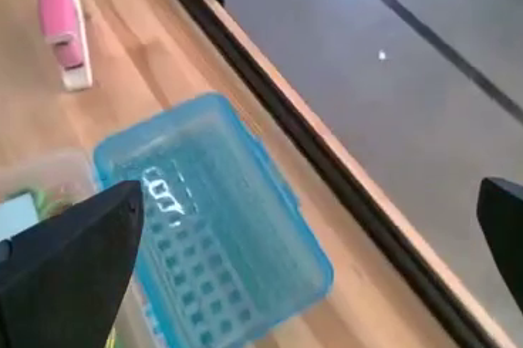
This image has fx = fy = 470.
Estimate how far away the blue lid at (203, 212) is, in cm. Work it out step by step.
True size ≈ 21.5 cm
Edge pixels: (155, 117), (264, 334)
Size in pixels = √((264 - 155)² + (334 - 117)²) = 243 px
Depth = focal length · true size / size in pixels = 470 · 21.5 / 243 = 41.6 cm
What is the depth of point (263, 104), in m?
0.508
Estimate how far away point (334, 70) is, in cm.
183.8
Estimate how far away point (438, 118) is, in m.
1.772
